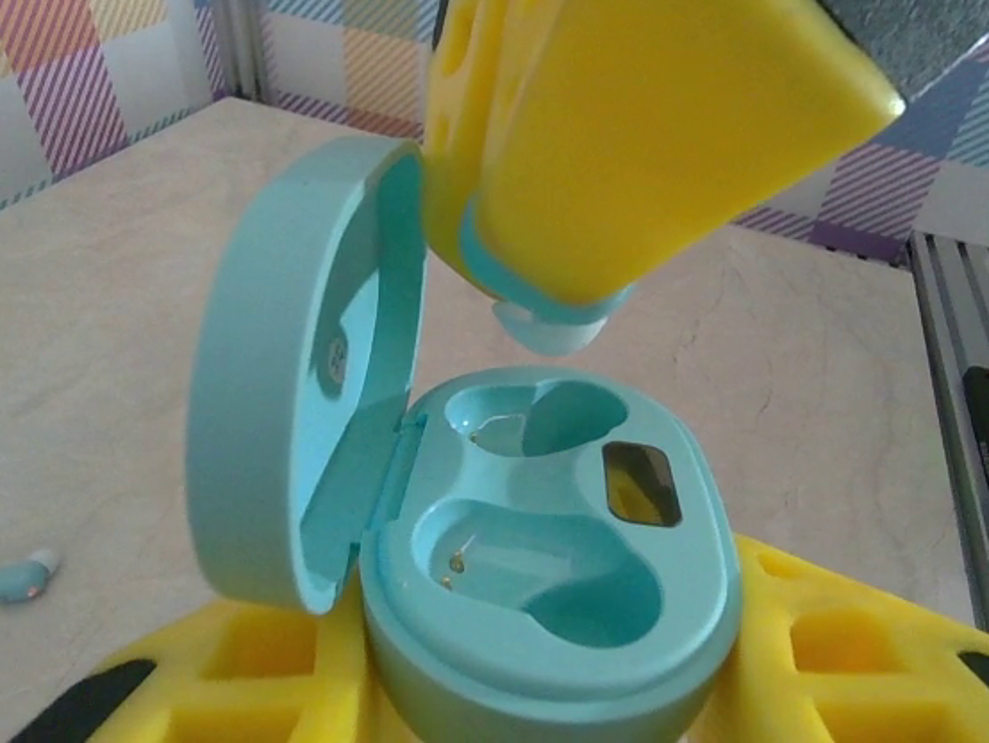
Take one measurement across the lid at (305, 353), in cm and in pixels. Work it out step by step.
Physical span: about 4.5 cm
Opposite edges: (262, 603), (343, 140)
Span in pixels = sqrt((343 - 262)^2 + (603 - 140)^2) = 470 px
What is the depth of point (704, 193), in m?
0.07
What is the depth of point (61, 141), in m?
0.60
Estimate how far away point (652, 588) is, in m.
0.07
